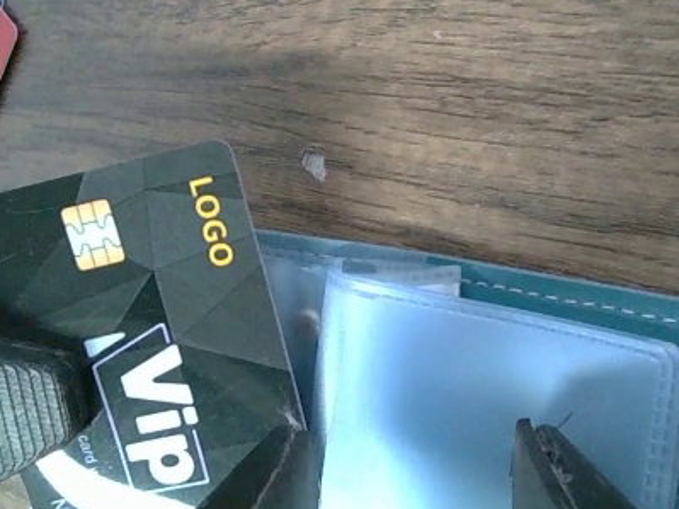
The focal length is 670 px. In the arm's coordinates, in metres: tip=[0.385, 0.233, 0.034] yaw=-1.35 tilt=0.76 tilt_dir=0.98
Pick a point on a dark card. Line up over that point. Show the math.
Dark card: pixel (128, 264)
Spot straight below the gripper: (447, 452)
Offset right in the picture: about -0.048 m
Offset up in the picture: about 0.029 m
Picture right, in the arm's axes = (cos(yaw), sin(yaw)) = (cos(-1.35), sin(-1.35)) = (0.219, -0.976)
Picture up, in the arm's axes = (-sin(yaw), cos(yaw)) = (0.976, 0.219)
Move = offset right * picture right + offset up * picture up = -0.048 * (0.219, -0.976) + 0.029 * (0.976, 0.219) = (0.018, 0.053) m
Goal = tip + move = (0.385, 0.233) + (0.018, 0.053) = (0.403, 0.286) m
Length of the move = sqrt(0.018^2 + 0.053^2) = 0.056 m
Lined up already (within 0.02 m)? 0.056 >= 0.02, so no
